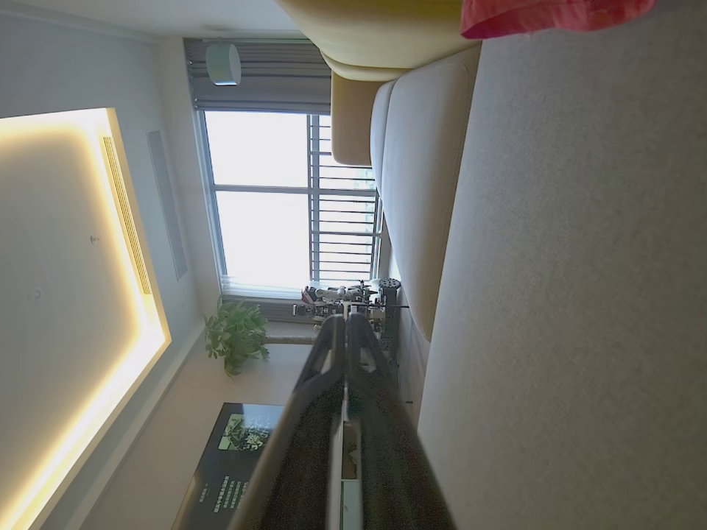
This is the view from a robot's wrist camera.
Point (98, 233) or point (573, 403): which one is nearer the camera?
Point (573, 403).
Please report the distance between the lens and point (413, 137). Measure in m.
0.87 m.
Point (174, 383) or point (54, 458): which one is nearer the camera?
Point (54, 458).
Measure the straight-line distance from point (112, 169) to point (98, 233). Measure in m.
0.54 m.
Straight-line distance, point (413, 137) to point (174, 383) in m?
3.63 m.
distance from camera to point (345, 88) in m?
2.66 m.
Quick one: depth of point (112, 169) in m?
2.87 m.
